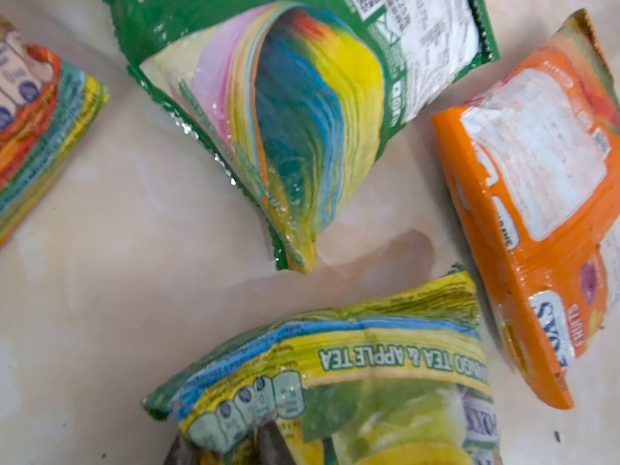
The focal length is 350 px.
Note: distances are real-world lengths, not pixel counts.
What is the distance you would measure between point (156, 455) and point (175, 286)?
1.84 inches

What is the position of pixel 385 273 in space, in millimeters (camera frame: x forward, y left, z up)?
(160, -30, -16)

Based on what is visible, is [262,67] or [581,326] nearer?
[262,67]

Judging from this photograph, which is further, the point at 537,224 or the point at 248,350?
the point at 537,224

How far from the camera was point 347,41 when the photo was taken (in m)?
0.11

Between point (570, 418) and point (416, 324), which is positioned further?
point (570, 418)

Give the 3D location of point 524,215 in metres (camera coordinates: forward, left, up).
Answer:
(0.167, -0.083, 0.006)

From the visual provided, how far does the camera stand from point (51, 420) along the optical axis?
0.258 ft

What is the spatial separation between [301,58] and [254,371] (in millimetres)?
81

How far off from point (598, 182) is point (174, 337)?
0.643 ft

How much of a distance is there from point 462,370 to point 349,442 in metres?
0.04

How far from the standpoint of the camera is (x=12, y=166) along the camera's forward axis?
0.07 m

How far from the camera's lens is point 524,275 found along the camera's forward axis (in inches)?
6.65

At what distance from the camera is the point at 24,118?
0.220 feet

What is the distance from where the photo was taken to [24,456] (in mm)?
74

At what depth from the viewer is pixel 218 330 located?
0.11 meters

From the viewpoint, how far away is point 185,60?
0.281ft

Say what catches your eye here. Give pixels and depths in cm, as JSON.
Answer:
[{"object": "green packet", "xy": [281, 105], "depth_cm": 9.9}, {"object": "orange packet", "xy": [542, 202], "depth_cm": 17.1}, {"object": "yellow-green snack packet", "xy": [390, 457], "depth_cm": 9.6}]
